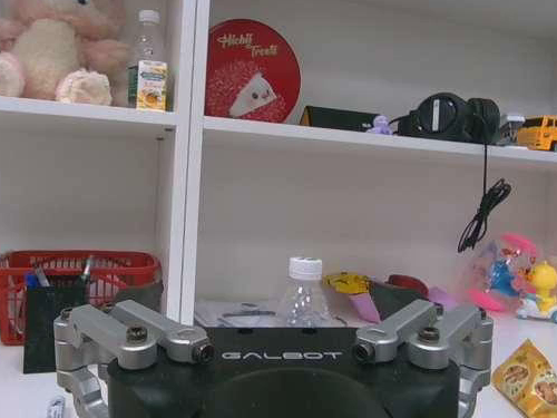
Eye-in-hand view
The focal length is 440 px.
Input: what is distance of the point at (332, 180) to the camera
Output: Somewhere near 958 millimeters.
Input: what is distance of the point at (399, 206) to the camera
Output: Somewhere near 1022 millimeters.
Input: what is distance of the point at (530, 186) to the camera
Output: Somewhere near 1160 millimeters.
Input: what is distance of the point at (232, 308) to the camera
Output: Somewhere near 752 millimeters.
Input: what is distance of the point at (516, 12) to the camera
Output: Somewhere near 984 millimeters.
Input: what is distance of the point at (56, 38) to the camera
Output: Somewhere near 644 millimeters.
